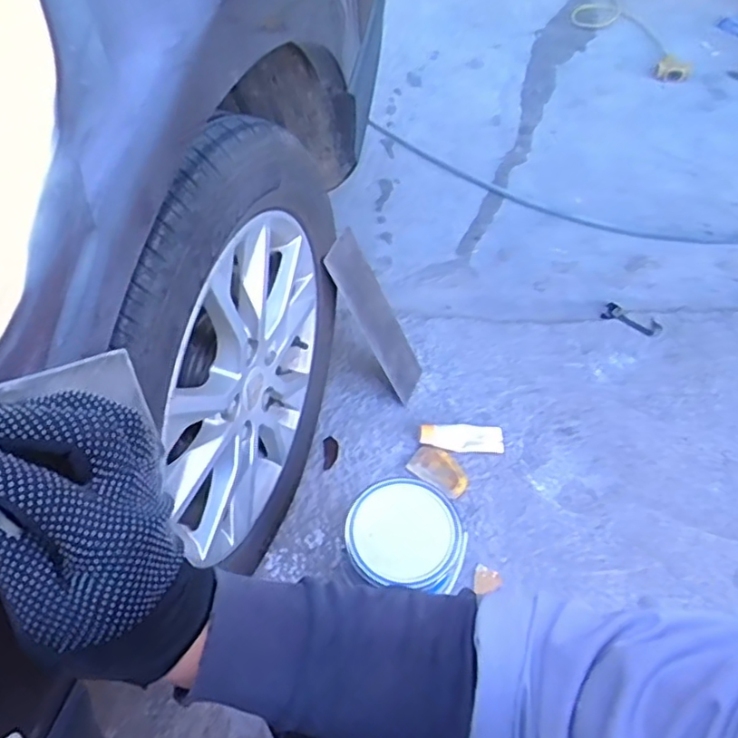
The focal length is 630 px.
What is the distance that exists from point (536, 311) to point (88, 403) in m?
1.043

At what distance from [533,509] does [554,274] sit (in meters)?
0.517

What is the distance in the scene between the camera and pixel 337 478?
3.416ft

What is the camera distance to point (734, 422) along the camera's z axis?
1.072 m

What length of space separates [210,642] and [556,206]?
1302 mm

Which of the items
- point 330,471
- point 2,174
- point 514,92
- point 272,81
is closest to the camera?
point 2,174

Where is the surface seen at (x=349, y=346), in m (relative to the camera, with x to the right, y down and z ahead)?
(-0.038, -0.043, 1.219)

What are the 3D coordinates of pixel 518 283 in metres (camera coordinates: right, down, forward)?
(0.305, -0.175, 1.292)

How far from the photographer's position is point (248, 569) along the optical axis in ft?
2.748

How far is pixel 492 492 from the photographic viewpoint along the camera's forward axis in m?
1.022

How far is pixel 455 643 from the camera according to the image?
35.6 cm

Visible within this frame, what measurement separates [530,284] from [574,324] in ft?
0.402

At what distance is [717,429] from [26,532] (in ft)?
3.553

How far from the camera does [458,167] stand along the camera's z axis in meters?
1.506

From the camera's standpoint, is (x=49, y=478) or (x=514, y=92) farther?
(x=514, y=92)

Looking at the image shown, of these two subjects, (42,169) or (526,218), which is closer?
(42,169)

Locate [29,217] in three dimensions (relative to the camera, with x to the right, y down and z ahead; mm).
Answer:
(-167, -75, 311)

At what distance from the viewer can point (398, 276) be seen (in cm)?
131.1

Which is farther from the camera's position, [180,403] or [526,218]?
[526,218]

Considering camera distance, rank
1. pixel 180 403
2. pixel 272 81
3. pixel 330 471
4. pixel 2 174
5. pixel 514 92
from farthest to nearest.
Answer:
1. pixel 514 92
2. pixel 330 471
3. pixel 272 81
4. pixel 180 403
5. pixel 2 174

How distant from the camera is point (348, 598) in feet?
1.207

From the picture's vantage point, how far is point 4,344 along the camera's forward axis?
31.1 cm
